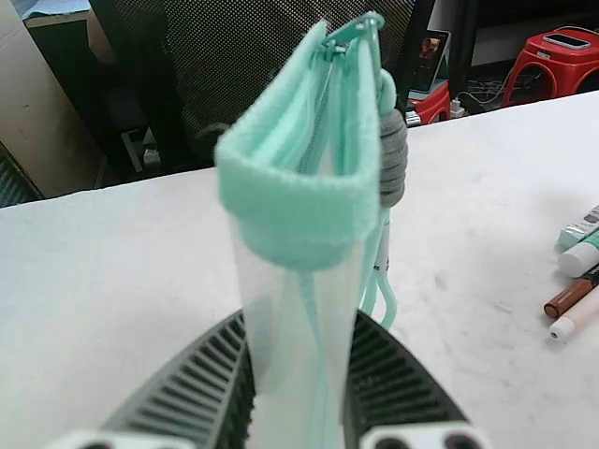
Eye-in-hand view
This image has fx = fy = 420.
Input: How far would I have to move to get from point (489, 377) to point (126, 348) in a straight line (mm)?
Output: That's roughly 200 mm.
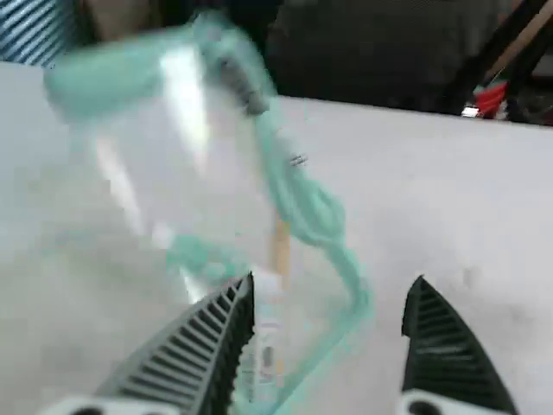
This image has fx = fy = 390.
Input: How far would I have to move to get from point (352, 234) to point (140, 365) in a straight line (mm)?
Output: That's roughly 210 mm.
